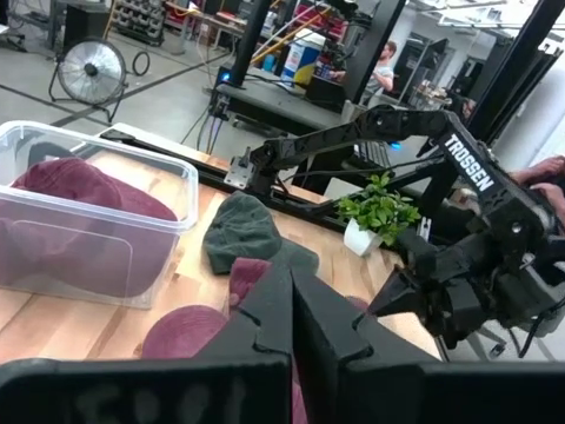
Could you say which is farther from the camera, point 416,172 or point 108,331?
point 416,172

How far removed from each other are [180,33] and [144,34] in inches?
22.74

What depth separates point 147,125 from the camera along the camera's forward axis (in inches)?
109.27

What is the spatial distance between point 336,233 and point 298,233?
0.322 feet

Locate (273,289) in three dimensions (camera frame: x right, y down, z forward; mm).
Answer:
(-2, 18, 87)

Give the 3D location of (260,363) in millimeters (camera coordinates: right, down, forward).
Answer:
(-2, 15, 36)

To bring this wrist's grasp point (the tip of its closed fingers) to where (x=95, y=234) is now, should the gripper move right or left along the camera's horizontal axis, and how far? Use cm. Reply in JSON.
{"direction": "left", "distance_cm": 20.6}

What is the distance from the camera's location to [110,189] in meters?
0.427

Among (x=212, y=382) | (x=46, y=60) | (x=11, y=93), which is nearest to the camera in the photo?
(x=212, y=382)

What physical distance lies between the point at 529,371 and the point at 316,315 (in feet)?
0.139

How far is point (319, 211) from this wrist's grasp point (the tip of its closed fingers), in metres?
0.779

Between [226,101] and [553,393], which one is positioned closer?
[553,393]

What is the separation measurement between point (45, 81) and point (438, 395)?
3437 mm

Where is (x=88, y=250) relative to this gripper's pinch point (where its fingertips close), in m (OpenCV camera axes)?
(-0.220, 0.023, 0.301)

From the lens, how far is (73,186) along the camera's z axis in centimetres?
41.6

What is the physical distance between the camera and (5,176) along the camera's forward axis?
1.428ft

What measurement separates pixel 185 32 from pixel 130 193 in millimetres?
4972

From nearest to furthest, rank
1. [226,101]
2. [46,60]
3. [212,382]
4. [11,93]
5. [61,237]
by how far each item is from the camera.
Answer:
[212,382] < [61,237] < [226,101] < [11,93] < [46,60]

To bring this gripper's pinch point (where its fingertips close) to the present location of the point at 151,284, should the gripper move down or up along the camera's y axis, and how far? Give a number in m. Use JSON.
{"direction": "down", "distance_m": 0.068}

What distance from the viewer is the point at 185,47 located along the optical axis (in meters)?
4.794

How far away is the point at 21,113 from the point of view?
2.301 metres

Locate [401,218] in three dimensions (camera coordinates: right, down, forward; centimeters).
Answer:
(24.5, 1.4, 80.5)

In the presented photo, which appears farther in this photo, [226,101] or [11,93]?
[11,93]

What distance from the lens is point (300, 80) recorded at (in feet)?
4.400

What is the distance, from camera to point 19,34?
10.409ft

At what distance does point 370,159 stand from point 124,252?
85.9cm

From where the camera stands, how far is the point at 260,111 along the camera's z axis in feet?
3.651
